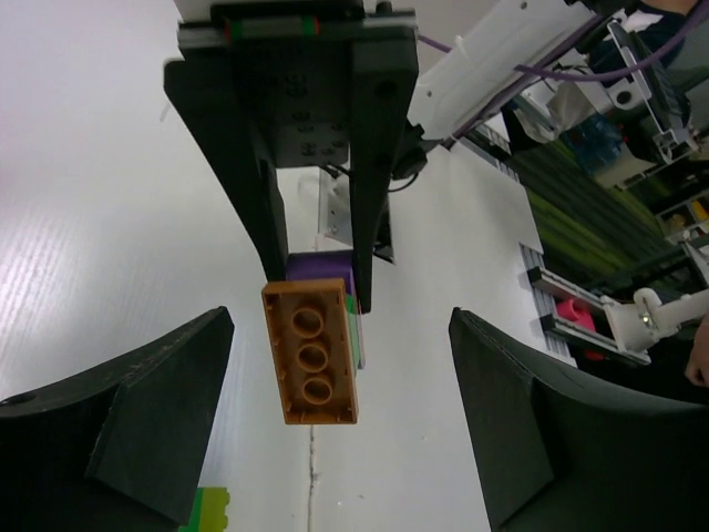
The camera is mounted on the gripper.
The z-distance from the camera to pixel (x=608, y=146) is 4411 millimetres.
The orange brick seen at (x=312, y=353) appears at a camera distance of 181 millimetres.
The picture puts pixel (x=189, y=102) at a depth of 143 millimetres.
The z-distance from the camera to pixel (x=592, y=137) is 4395 millimetres.
